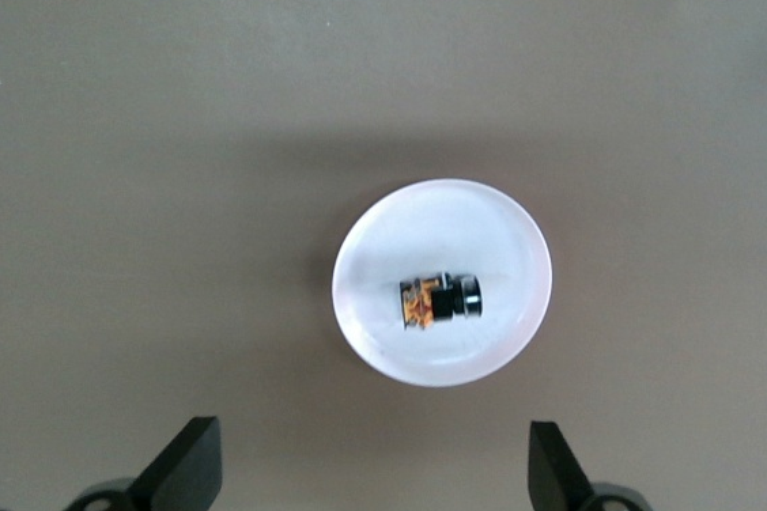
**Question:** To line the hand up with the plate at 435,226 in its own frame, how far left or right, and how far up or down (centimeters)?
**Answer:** The gripper should go 3.2 centimeters to the right and 4.1 centimeters up.

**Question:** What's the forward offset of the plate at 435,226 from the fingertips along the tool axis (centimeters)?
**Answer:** I'd say 28.7 centimeters.

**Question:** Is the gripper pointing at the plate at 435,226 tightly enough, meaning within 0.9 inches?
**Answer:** no

